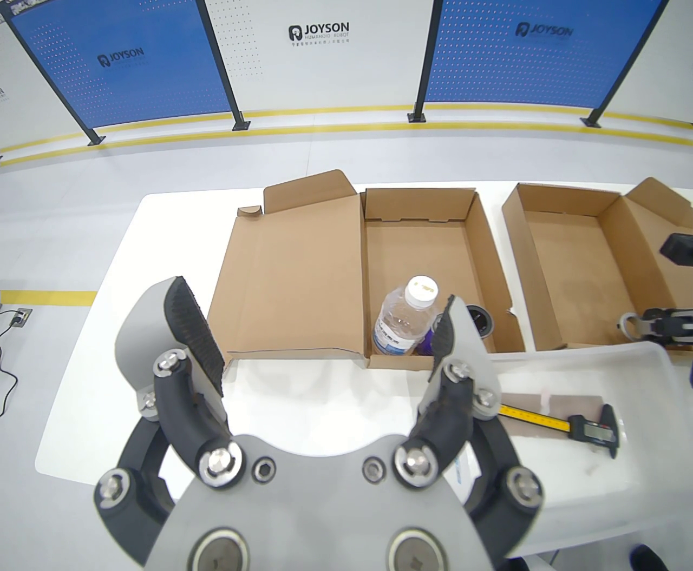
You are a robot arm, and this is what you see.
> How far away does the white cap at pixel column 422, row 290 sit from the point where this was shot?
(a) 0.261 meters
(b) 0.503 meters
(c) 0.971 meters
(a)
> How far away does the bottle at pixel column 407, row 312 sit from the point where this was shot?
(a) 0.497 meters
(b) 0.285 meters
(b)
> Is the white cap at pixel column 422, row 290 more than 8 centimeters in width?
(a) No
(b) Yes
(a)
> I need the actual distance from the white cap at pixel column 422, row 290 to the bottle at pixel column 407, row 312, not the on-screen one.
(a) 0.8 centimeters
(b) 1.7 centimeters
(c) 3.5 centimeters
(c)
